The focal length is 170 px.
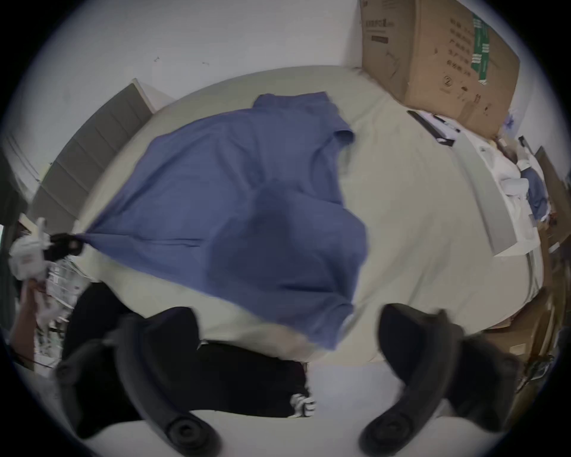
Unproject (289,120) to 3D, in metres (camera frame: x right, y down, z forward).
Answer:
(0.008, -0.220, 0.297)

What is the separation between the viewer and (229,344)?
0.553 feet

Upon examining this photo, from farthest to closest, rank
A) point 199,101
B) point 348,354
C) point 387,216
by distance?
point 199,101, point 387,216, point 348,354

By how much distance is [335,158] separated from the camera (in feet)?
0.797

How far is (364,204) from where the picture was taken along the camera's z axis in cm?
20.6

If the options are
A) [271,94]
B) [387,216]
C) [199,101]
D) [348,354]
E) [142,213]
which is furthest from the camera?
[199,101]

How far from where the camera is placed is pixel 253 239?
0.210 metres

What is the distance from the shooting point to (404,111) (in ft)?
0.977

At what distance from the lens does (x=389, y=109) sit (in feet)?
0.988

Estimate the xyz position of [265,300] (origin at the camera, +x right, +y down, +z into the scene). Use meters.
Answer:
(-0.022, 0.079, 0.175)

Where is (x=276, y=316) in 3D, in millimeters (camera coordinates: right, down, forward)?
(-9, 94, 166)

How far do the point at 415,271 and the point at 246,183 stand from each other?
0.260 metres

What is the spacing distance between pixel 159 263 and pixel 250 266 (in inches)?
6.15

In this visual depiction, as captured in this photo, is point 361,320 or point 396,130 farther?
point 396,130

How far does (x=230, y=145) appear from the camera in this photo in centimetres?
27.6

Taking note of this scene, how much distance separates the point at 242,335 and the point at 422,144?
0.449 m

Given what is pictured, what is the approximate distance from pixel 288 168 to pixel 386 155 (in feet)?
0.560

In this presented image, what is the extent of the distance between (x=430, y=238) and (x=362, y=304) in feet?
0.430

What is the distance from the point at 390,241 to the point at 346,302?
92 mm

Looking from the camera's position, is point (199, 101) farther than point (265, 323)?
Yes

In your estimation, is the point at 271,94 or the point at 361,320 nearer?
the point at 361,320

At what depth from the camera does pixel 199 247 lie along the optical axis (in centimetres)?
21.5

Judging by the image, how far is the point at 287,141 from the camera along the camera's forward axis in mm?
266
